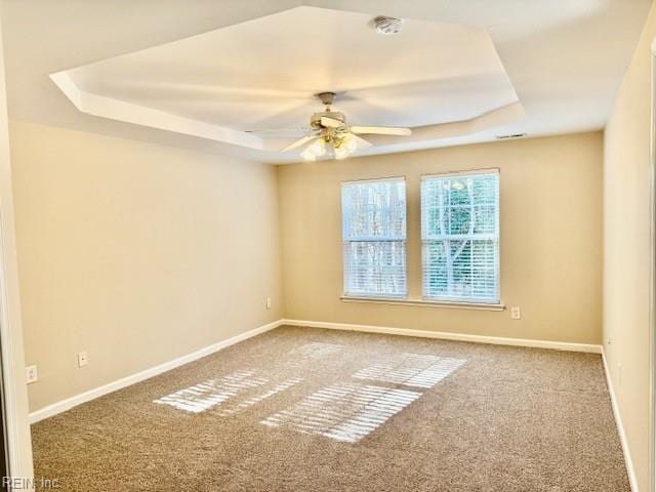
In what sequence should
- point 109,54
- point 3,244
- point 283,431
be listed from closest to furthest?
1. point 3,244
2. point 109,54
3. point 283,431

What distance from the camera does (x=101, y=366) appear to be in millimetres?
3910

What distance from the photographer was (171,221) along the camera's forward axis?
462cm

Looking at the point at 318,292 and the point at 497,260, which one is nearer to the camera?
the point at 497,260

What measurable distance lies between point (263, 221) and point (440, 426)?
372 cm

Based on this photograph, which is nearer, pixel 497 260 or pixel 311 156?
pixel 311 156

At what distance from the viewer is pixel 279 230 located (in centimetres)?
639

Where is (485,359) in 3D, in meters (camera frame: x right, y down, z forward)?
(1.59, 1.14, 4.59)

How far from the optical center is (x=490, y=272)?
5137 mm

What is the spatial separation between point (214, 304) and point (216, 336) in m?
0.37

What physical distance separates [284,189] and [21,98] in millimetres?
3694

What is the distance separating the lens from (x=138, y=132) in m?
3.97

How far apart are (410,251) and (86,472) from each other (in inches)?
158

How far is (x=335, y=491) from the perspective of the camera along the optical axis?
239 centimetres

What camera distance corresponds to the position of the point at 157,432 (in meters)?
3.14

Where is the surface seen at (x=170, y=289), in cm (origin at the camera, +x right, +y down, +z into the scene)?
(-160, 44, 462)

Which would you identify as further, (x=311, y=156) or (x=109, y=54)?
(x=311, y=156)

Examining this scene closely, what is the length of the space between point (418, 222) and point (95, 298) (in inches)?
140

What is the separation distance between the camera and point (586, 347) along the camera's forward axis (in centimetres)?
473

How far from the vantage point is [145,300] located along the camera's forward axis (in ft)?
14.2

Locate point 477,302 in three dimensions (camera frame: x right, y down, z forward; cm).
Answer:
(171, 65, 520)

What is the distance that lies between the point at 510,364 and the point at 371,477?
7.97 ft

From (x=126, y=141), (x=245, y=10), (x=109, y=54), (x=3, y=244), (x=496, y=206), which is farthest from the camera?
(x=496, y=206)
